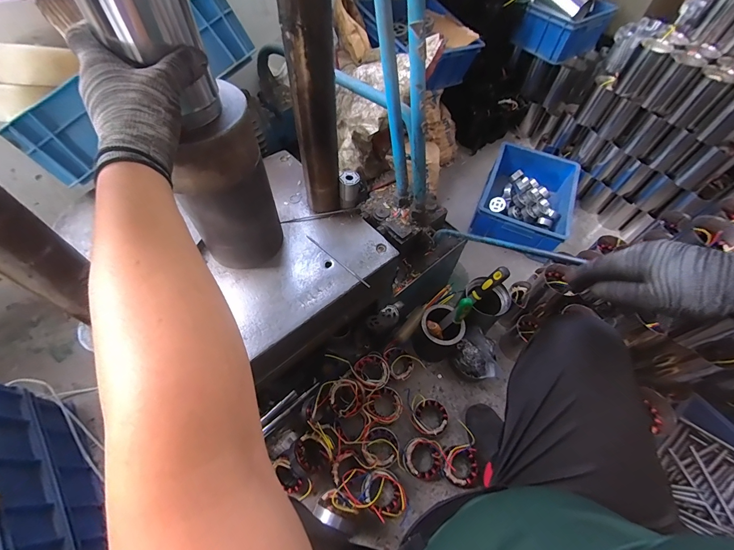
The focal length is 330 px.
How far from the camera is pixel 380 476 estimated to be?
752 millimetres

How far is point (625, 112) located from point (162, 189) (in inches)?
55.32

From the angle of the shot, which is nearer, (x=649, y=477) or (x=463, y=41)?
(x=649, y=477)

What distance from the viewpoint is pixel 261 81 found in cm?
82.7

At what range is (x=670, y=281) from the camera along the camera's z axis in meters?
0.326

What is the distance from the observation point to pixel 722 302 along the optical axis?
0.312 m

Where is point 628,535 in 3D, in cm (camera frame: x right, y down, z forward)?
(25.5, 25.4, 32.0)

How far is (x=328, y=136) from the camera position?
533 mm

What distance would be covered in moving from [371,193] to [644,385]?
2.413 ft

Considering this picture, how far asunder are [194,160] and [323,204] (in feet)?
0.932

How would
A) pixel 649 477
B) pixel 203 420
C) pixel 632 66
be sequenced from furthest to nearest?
pixel 632 66, pixel 649 477, pixel 203 420

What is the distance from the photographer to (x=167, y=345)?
0.612ft

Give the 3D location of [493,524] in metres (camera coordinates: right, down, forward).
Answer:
(0.136, 0.269, 0.354)

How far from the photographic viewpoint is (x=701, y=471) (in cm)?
73.3

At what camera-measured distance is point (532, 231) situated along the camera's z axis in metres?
1.069

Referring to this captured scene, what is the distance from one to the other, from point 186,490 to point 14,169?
0.996 metres

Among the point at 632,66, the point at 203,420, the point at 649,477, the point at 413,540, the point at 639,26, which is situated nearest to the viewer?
the point at 203,420

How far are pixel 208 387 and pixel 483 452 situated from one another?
0.779 metres

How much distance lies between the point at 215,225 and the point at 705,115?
4.238 ft

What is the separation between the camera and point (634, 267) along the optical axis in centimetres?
35.4

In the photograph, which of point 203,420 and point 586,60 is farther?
point 586,60

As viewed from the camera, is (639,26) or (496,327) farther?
(639,26)

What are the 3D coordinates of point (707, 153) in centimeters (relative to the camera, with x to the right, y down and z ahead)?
(99.8, -35.5, 96.2)
